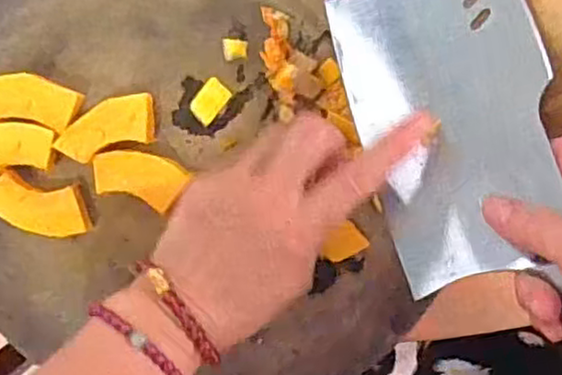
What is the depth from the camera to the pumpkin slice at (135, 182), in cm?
45.7
